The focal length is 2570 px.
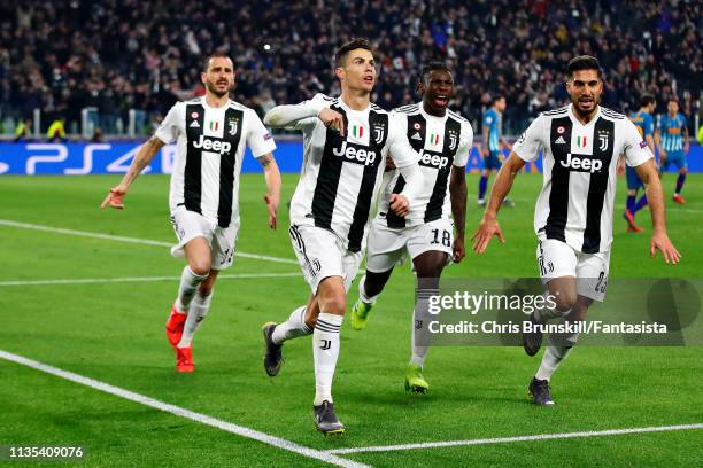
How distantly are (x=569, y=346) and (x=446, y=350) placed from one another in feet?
13.9

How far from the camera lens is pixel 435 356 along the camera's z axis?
20.2 meters

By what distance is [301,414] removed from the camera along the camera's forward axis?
51.6ft

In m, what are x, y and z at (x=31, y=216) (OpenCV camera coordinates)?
(-5.63, -0.31, 45.22)

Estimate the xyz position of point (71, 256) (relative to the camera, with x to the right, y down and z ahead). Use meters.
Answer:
(-3.67, 0.29, 33.69)

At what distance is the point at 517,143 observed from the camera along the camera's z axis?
1669 cm

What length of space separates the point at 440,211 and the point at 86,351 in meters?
3.34

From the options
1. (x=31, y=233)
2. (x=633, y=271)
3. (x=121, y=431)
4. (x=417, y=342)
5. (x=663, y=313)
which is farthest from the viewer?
(x=31, y=233)

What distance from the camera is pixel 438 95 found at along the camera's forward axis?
1855 centimetres

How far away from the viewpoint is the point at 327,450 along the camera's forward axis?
45.2ft

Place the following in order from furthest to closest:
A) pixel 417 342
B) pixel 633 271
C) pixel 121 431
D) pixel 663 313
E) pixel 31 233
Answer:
pixel 31 233
pixel 633 271
pixel 663 313
pixel 417 342
pixel 121 431

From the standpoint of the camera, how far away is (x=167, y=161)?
71812 millimetres

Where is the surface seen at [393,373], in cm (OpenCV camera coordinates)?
(31, 102, 1872)

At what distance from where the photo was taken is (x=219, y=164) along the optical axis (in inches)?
762

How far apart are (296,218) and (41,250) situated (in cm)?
1916

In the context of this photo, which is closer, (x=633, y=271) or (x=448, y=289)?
(x=448, y=289)

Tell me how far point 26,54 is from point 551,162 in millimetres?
60906

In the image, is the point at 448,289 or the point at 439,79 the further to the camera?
the point at 448,289

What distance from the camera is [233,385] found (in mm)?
17687

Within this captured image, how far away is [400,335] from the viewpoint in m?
22.0

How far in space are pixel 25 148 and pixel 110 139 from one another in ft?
12.9

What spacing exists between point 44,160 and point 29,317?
4614 cm
